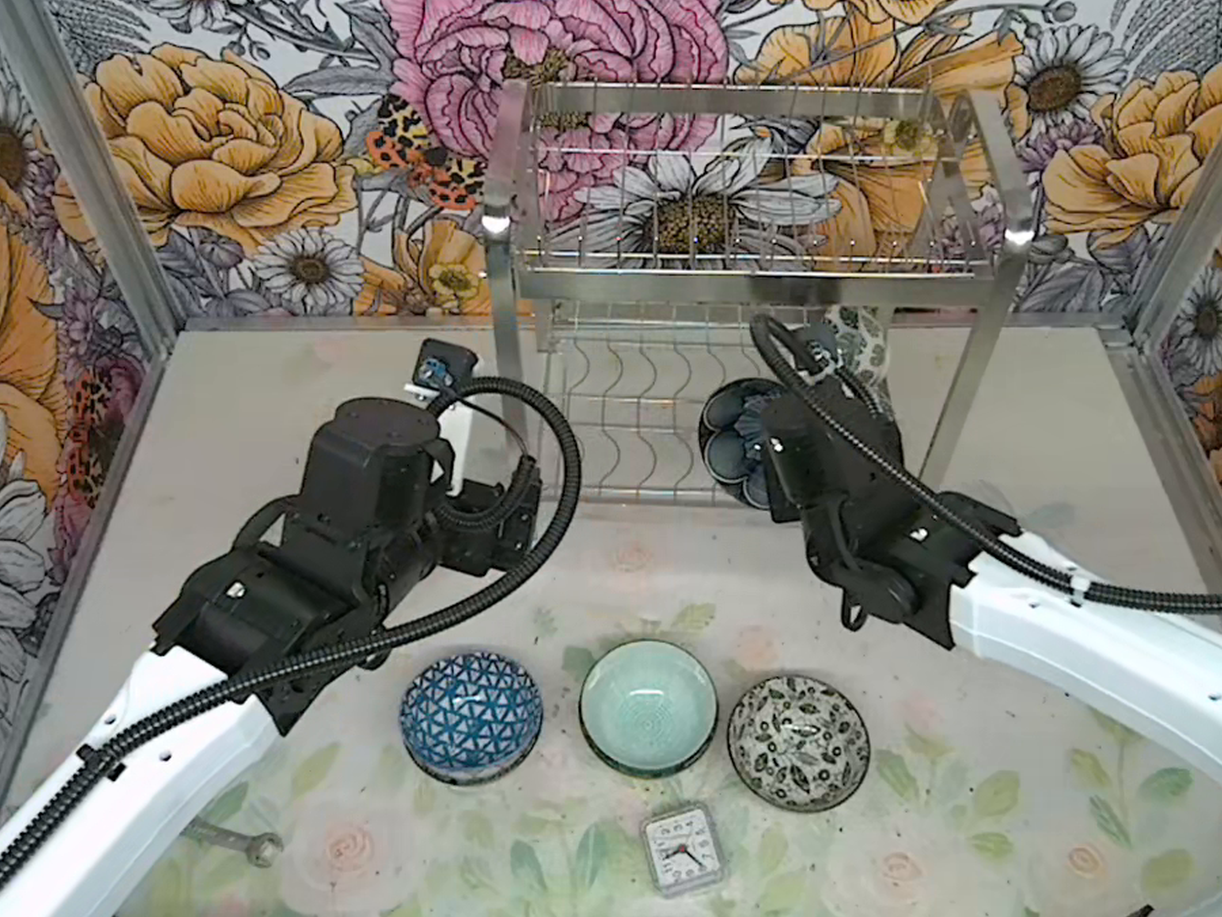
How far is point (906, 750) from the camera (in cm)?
90.5
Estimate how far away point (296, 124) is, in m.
1.055
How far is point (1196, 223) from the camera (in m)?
1.149
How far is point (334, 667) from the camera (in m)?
0.519
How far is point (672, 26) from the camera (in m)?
0.986
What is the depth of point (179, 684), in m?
0.475
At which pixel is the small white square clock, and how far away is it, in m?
(684, 852), 0.826 m
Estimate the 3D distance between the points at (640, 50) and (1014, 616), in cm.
67.5
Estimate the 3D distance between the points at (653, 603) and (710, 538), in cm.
9.3
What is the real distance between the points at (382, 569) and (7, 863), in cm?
20.9
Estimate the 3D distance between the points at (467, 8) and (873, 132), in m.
0.429
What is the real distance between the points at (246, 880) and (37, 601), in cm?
36.8
